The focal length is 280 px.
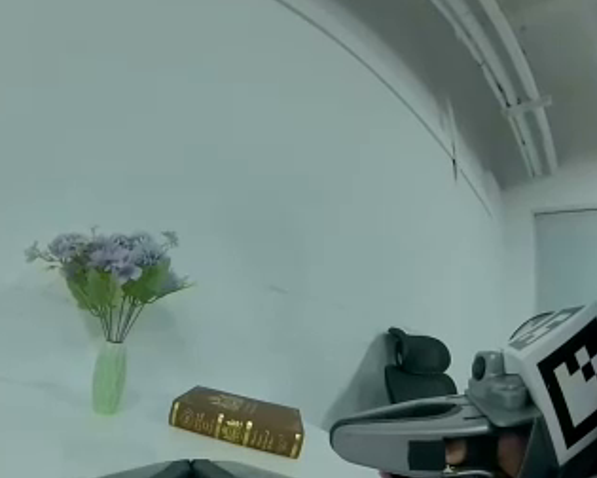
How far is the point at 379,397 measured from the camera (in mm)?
1061

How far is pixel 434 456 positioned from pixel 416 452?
12 millimetres

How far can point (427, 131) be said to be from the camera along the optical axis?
5.770 feet

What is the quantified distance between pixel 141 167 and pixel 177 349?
16.95 inches

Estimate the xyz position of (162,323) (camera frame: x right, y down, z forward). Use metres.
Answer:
(-0.291, 0.177, 0.553)

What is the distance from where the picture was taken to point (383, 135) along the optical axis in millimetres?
1361

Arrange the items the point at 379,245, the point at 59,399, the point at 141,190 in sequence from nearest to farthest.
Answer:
the point at 59,399, the point at 141,190, the point at 379,245

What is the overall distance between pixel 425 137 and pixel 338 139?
33.88 inches

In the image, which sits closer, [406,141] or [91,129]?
[91,129]

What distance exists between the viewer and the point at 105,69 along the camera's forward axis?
23.06 inches

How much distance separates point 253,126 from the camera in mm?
846

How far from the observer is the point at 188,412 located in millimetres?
382

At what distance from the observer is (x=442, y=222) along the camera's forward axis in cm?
165.6

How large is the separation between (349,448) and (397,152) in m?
1.419

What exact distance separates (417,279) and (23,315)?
4.759 feet

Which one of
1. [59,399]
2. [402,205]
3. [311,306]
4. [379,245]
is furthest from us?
[402,205]

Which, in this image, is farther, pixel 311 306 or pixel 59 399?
pixel 311 306

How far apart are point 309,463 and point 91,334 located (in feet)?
1.581

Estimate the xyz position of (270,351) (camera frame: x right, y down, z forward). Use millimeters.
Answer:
(-65, 300, 739)

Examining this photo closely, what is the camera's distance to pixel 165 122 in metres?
0.663

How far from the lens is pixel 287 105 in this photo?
96.6cm

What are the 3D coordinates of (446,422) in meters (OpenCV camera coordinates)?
(0.101, 0.104, 0.159)

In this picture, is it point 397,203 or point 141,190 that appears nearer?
point 141,190
